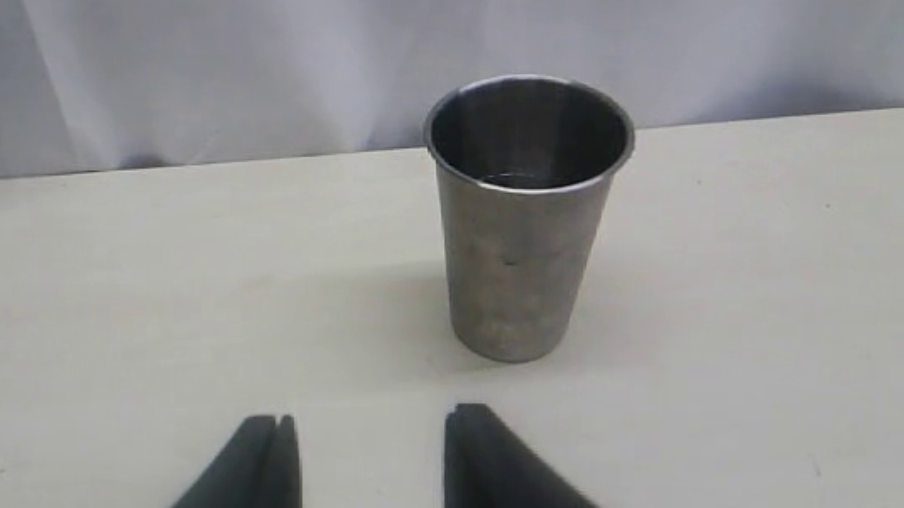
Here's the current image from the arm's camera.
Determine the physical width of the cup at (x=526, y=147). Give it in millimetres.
74 mm.

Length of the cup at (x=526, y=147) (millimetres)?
138 mm.

